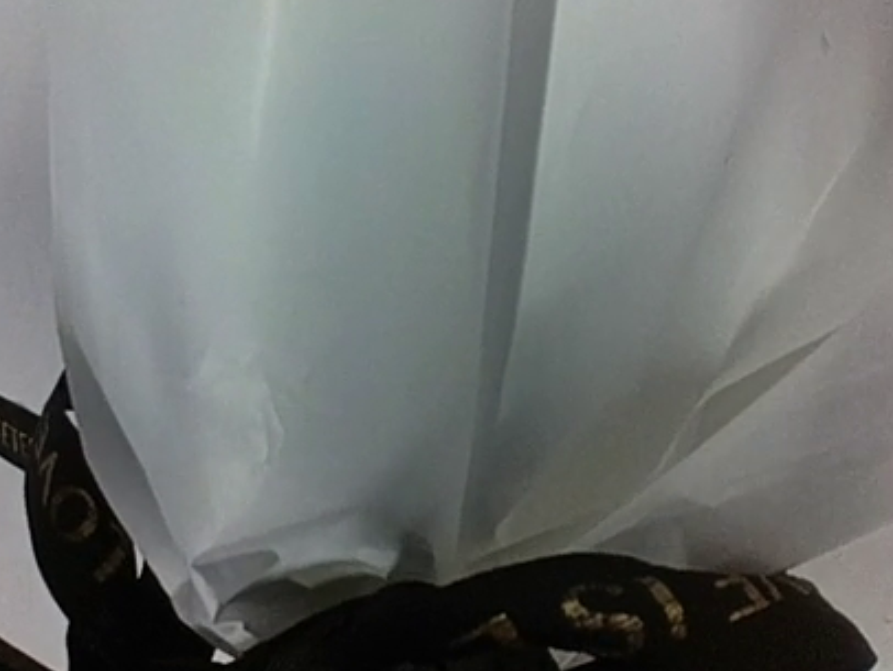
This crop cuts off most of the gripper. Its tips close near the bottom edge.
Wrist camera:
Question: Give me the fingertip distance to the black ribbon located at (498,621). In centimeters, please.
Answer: 1 cm

